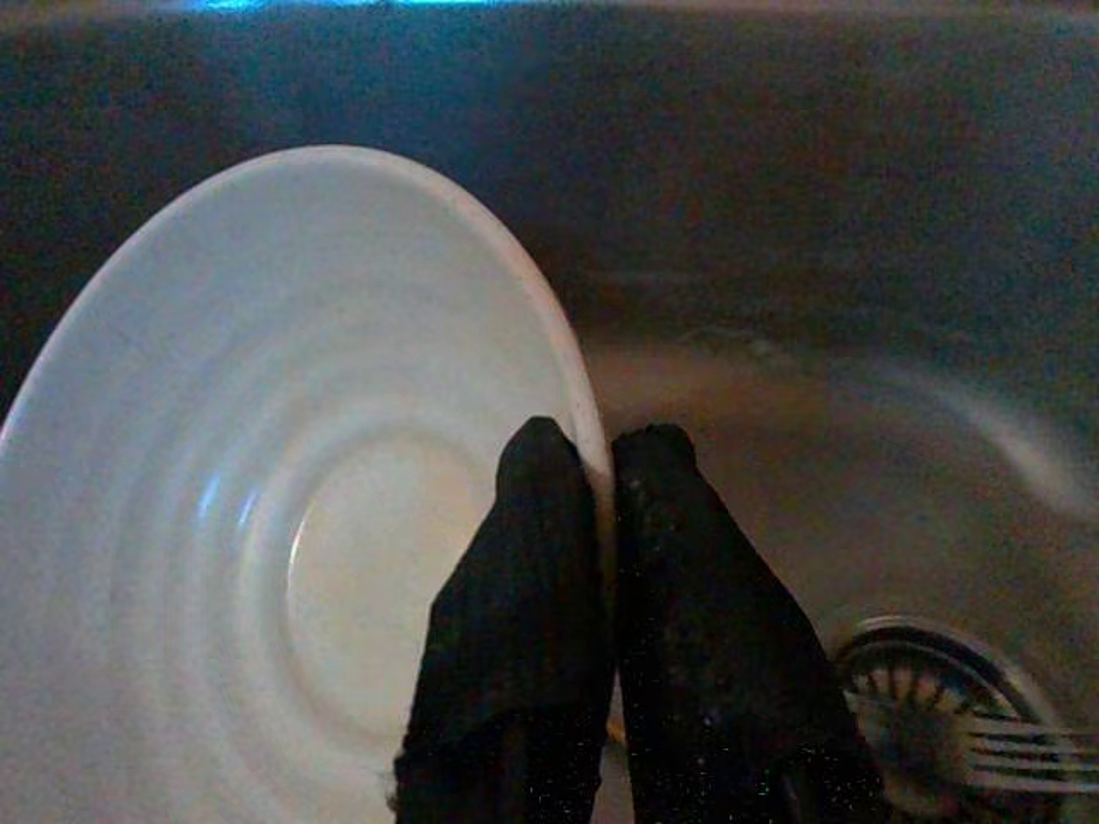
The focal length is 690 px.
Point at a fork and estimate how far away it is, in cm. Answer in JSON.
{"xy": [998, 754], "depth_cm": 24.8}
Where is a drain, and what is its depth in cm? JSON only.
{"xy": [905, 661], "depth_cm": 27.2}
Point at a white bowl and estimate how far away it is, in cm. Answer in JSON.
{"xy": [253, 436], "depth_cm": 16.3}
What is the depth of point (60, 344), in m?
0.15
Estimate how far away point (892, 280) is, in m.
0.28
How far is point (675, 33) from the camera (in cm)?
23.6
